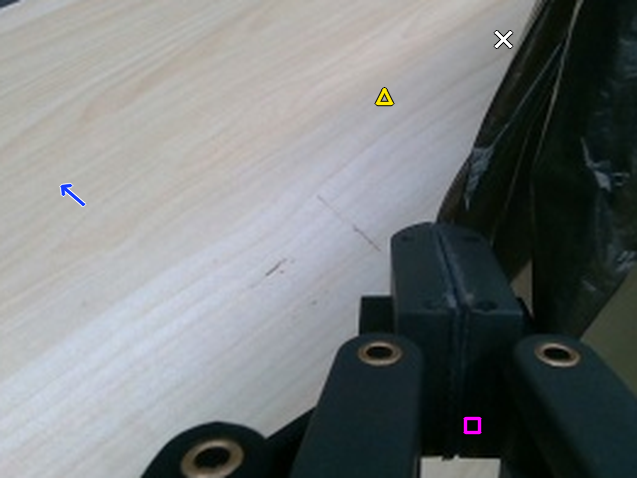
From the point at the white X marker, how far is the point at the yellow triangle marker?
about 3.8 inches
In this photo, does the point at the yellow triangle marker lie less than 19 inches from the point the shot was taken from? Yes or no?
yes
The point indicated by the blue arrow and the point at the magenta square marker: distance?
about 10.3 inches
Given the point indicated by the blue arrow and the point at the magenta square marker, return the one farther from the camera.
the point indicated by the blue arrow
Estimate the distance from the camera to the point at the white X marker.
about 13.2 inches
